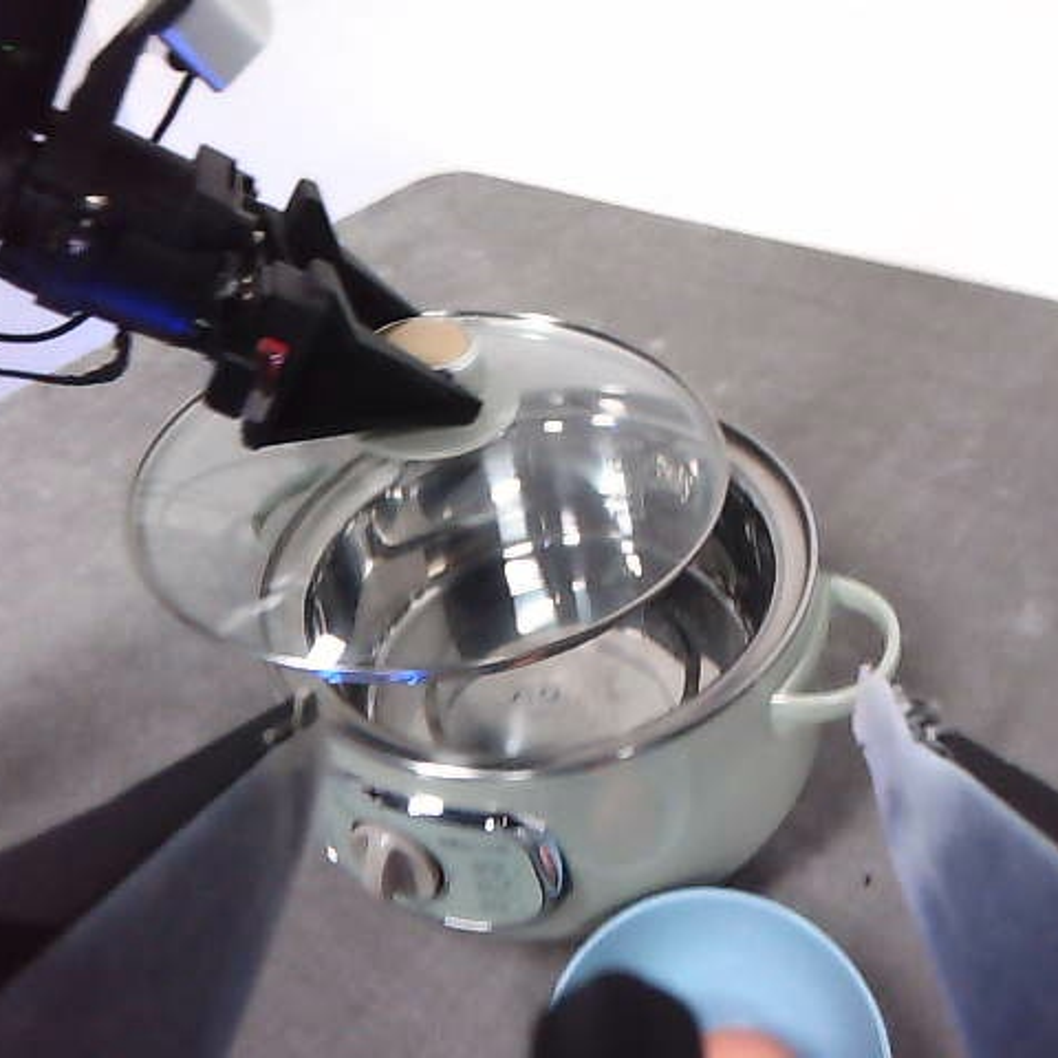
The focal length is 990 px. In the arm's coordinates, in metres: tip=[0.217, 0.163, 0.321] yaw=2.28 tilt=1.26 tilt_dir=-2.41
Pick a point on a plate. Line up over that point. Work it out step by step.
Plate: pixel (728, 959)
Going straight down, the gripper lands: below the image
Gap right in the image: about 0.038 m
Gap up in the image: about 0.111 m
Image right, in the arm's axes = (cos(yaw), sin(yaw)) = (cos(2.28), sin(2.28)) = (-0.651, 0.759)
Image up, in the arm's axes = (-sin(yaw), cos(yaw)) = (-0.759, -0.651)
Move = gap right * image right + gap up * image up = 0.038 * (-0.651, 0.759) + 0.111 * (-0.759, -0.651) = (-0.109, -0.043) m
Goal = tip + move = (0.217, 0.163) + (-0.109, -0.043) = (0.108, 0.120) m
Distance to move = sqrt((-0.109)^2 + (-0.043)^2) = 0.117 m
Lined up to begin with (within 0.02 m)? 0.117 >= 0.02, so no
